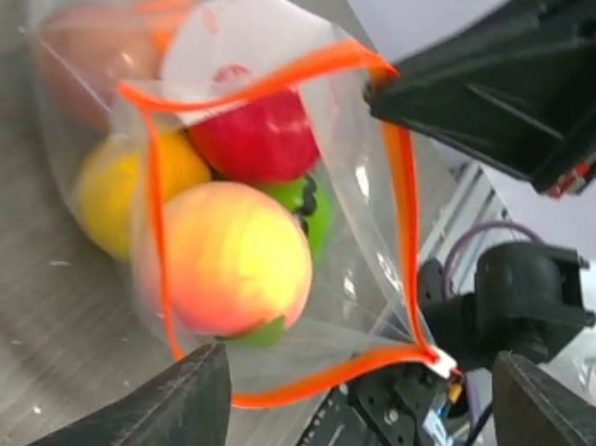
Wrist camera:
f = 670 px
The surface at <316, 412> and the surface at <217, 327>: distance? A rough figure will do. 0.19 meters
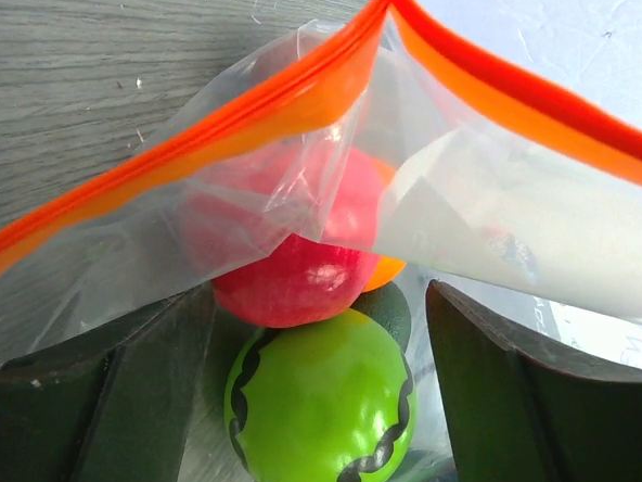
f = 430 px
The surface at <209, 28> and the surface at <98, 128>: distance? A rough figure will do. 0.08 meters
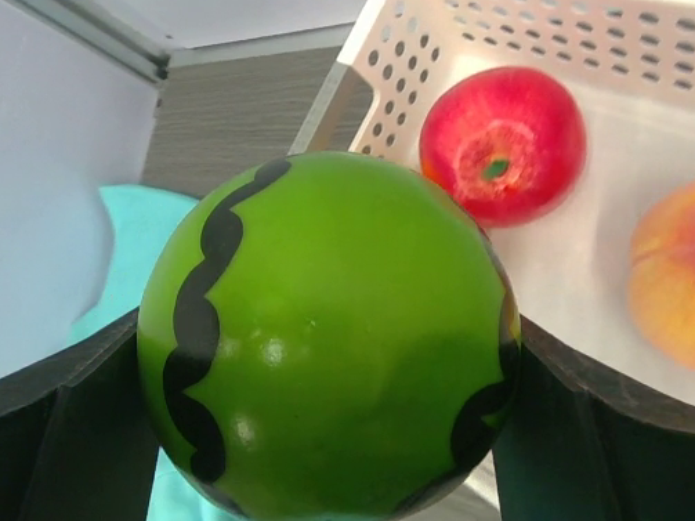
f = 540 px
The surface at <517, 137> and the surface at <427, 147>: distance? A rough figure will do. 0.04 meters
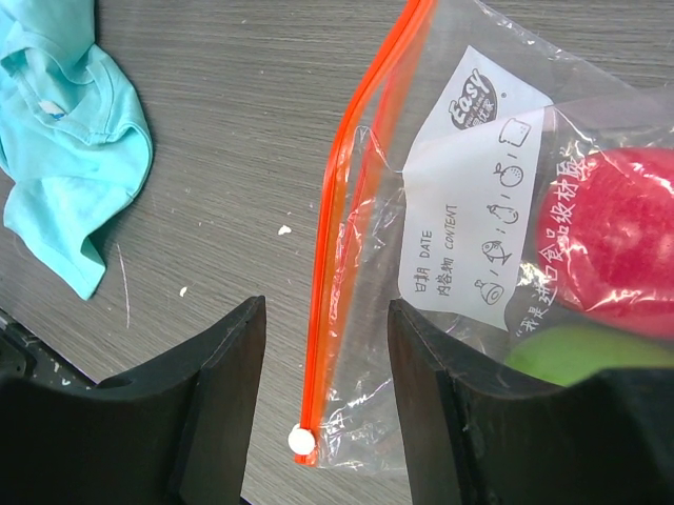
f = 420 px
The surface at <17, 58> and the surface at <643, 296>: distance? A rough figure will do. 0.58 meters
